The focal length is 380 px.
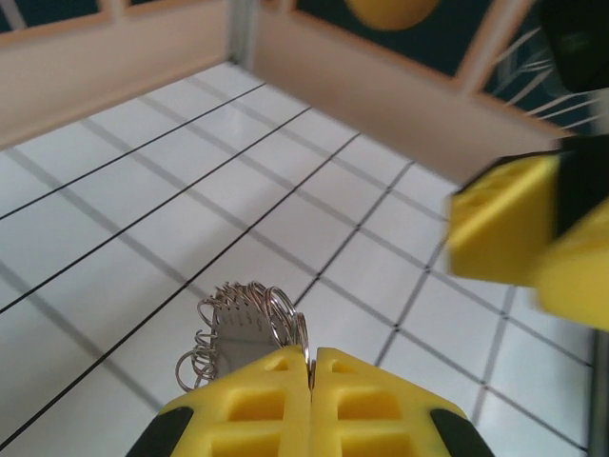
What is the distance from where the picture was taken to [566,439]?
352 millimetres

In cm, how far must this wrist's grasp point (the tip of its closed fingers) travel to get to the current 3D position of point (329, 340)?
29.0

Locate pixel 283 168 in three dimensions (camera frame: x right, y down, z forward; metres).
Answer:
(-0.028, -0.089, 0.536)

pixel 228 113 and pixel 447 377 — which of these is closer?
pixel 447 377

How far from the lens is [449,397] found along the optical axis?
356 mm

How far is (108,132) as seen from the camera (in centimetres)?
51.4

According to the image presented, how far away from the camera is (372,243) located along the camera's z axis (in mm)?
473

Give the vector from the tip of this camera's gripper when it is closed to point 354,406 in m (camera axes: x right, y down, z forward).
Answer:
(0.009, 0.000, -0.021)

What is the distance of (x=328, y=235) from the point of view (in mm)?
467

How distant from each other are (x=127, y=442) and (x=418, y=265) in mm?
349

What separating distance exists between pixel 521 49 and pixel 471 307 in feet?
1.208

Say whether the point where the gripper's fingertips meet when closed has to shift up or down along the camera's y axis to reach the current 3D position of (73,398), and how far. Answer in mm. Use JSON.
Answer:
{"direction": "down", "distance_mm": 100}

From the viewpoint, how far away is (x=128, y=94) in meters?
0.585

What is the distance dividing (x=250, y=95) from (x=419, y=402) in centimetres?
64.7

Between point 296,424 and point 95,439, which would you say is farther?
point 95,439

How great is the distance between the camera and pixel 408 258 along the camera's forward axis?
467 millimetres

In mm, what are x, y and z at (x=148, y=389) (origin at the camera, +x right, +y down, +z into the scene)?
(-128, 133, 312)

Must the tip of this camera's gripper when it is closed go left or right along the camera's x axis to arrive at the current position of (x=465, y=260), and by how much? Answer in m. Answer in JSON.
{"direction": "right", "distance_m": 0.057}

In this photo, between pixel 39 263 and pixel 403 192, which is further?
pixel 403 192

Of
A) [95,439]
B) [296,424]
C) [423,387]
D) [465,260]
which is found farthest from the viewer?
[423,387]

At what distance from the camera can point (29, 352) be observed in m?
0.313

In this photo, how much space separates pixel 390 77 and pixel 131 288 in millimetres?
519

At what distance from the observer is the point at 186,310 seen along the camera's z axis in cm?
36.5

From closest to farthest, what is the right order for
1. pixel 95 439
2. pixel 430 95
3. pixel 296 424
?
pixel 296 424
pixel 95 439
pixel 430 95

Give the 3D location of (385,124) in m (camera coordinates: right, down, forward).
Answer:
(0.150, -0.192, 0.678)

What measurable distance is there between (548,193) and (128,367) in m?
0.329

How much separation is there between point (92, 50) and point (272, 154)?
28.4 centimetres
